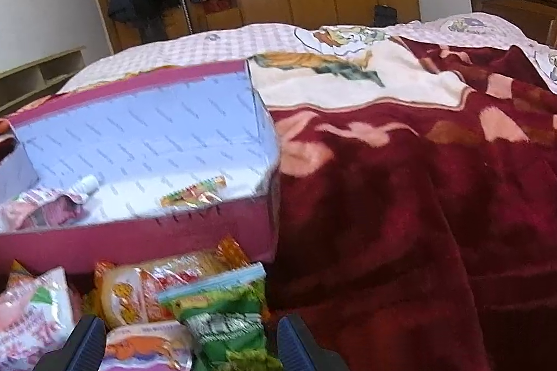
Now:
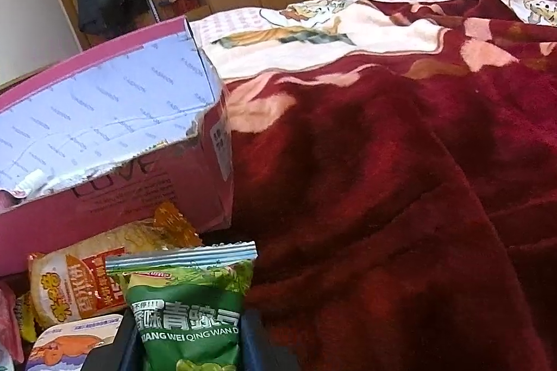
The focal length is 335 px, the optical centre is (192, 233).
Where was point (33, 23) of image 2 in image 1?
[64, 5]
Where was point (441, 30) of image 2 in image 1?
[466, 89]
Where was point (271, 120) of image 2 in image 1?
[311, 169]
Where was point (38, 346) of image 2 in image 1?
[109, 344]
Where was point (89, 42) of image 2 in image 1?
[117, 30]
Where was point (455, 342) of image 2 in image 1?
[428, 370]
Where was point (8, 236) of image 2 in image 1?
[82, 244]
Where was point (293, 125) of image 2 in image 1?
[330, 178]
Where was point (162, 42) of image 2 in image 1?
[222, 79]
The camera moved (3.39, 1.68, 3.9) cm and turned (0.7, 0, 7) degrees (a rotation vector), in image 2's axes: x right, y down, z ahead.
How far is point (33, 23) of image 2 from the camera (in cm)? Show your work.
Match in image 1: (64, 5)
Lens distortion: too large to triangulate
Depth by eye ≈ 225.8 cm
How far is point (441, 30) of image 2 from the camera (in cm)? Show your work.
Match in image 1: (466, 89)
Lens distortion: too large to triangulate
Depth by eye ≈ 26.5 cm
